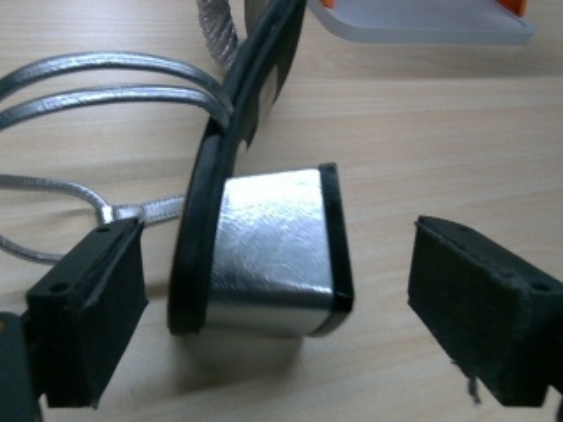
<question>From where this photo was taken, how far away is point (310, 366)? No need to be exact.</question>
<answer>6 inches.</answer>
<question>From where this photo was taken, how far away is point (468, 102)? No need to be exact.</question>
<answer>12 inches.</answer>
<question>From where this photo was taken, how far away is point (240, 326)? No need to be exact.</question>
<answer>5 inches.</answer>
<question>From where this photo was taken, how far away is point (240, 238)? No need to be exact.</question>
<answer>4 inches.</answer>
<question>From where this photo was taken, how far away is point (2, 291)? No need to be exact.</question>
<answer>5 inches.</answer>
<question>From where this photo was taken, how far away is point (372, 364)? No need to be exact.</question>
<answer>6 inches.</answer>
